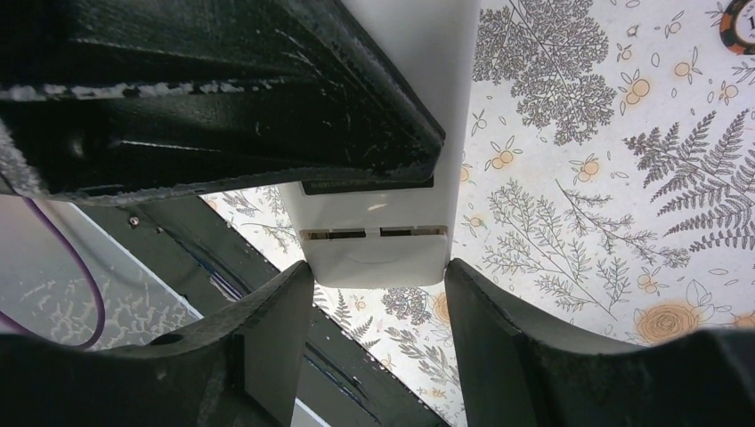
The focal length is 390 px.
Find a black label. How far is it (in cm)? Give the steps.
Position in the image: (331, 189)
Edges: (303, 188), (433, 183)
Size in the image = sqrt((433 - 303)^2 + (188 - 183)^2) = 130 px
Real size: about 3.7 cm
Depth = focal length * real size / size in the image = 390 * 3.7 / 130 = 11.1 cm
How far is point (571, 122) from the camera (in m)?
0.271
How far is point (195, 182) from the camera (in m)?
0.081
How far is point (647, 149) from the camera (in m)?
0.267
